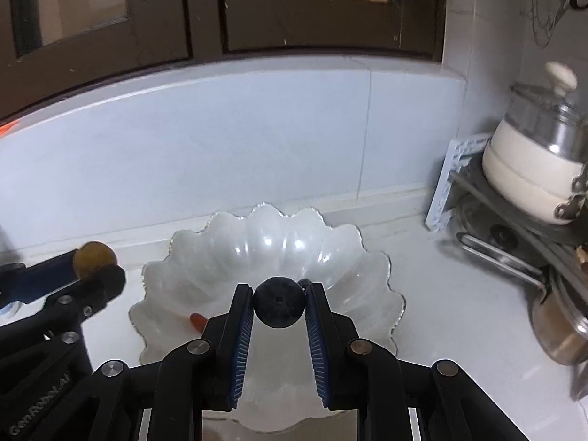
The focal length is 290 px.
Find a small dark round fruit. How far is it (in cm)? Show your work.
Location: (278, 301)
Opposite edges: (279, 276), (279, 328)
Span in pixels = 328 - 276 = 52 px
True span: about 2.3 cm
Distance from the camera = focal length * true span / span in pixels = 290 * 2.3 / 52 = 12.8 cm
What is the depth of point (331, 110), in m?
0.346
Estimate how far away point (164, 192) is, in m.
0.362
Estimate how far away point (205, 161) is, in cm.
35.0
